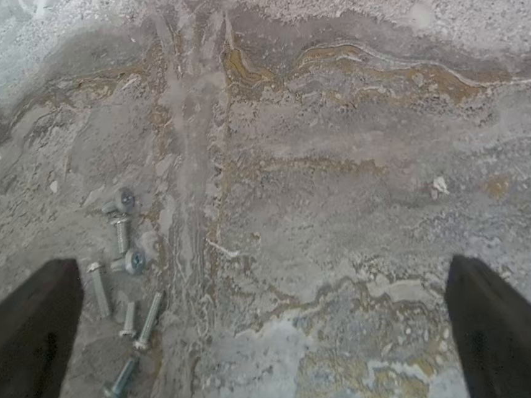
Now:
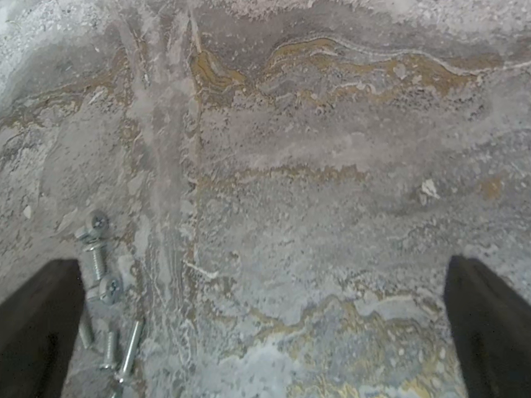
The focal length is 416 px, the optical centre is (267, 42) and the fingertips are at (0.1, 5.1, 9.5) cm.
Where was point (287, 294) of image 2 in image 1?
[304, 274]
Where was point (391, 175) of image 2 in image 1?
[406, 171]
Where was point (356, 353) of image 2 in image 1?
[366, 331]
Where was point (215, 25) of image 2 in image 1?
[248, 26]
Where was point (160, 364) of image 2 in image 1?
[177, 335]
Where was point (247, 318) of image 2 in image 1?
[265, 295]
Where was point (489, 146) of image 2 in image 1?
[496, 150]
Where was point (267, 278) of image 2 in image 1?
[285, 258]
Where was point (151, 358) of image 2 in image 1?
[169, 329]
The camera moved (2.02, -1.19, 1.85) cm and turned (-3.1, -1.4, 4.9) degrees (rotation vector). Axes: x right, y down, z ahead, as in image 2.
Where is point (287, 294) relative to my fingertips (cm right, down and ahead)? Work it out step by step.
Match in image 1: (304, 274)
Lens distortion: small
With the camera's turn undone = (304, 274) rotated by (3.1, 1.4, -4.9) degrees = (331, 242)
Shift in y = 242 - 294 = -52 px
Pixels from centre = 242 - 42 = 200 px
Depth = (focal length × move down - pixels from centre × move ahead) / shift = (416 × (-1.19) - 200 × 1.85) / (-52) = (-495.04 - 370) / (-52) = -865.04 / (-52) = 16.6 cm
Right of the camera ≈ 0.8 cm
Down from the camera ≈ 9.4 cm
From the fingertips = (right, down, depth) - fingertips = (0.8, 9.4, 16.6) - (0.1, 5.1, 9.5) = (0.7, 4.3, 7.1) cm
Would closing now pinch that exact spot? no
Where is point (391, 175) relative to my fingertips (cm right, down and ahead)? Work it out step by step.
Match in image 1: (406, 171)
Lens distortion: small
With the camera's turn undone = (406, 171) rotated by (3.1, 1.4, -4.9) degrees = (425, 135)
Shift in y = 135 - 175 = -40 px
Pixels from centre = 135 - 42 = 93 px
Depth = (focal length × move down - pixels from centre × move ahead) / shift = (416 × (-1.19) - 93 × 1.85) / (-40) = (-495.04 - 172.05) / (-40) = -667.09 / (-40) = 16.7 cm
Right of the camera ≈ 5.0 cm
Down from the camera ≈ 5.0 cm
From the fingertips = (right, down, depth) - fingertips = (5.0, 5.0, 16.7) - (0.1, 5.1, 9.5) = (4.9, -0.1, 7.2) cm
Would closing now pinch that exact spot? no
